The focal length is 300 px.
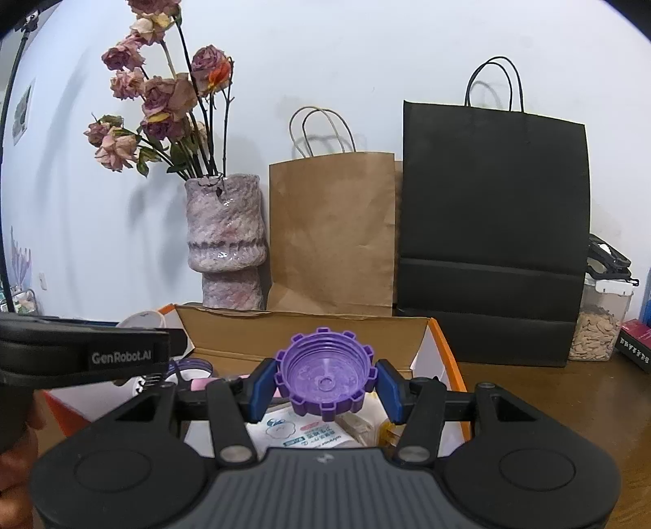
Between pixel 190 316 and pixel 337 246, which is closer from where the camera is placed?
pixel 190 316

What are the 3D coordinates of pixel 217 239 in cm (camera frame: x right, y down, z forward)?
(-16.0, -8.1, 42.0)

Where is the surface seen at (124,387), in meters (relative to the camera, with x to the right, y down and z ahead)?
(-0.210, 0.097, 0.253)

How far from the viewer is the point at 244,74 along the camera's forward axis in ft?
1.479

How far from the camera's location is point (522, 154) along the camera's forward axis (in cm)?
27.7

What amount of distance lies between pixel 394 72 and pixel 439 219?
271 mm

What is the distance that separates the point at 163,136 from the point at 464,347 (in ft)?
1.625

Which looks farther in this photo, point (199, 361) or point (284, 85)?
point (284, 85)

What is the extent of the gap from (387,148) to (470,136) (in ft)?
0.510

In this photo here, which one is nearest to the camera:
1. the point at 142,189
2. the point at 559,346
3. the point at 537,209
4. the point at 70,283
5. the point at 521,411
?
the point at 521,411

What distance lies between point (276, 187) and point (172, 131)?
19.1cm

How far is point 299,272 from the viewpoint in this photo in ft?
1.514

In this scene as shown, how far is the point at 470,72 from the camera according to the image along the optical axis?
1.114 ft

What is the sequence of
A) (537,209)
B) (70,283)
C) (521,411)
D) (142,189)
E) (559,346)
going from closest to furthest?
(521,411) < (537,209) < (559,346) < (142,189) < (70,283)

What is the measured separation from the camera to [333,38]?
0.385m

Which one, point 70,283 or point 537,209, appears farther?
point 70,283

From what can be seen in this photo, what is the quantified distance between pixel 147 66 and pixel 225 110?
346 millimetres

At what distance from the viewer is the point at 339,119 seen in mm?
434

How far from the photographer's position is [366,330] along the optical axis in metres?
0.335

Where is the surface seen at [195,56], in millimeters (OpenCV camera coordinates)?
(-172, -311, 276)

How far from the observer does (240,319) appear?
1.177ft

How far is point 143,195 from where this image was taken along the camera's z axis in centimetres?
60.9

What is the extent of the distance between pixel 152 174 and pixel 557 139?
769 mm
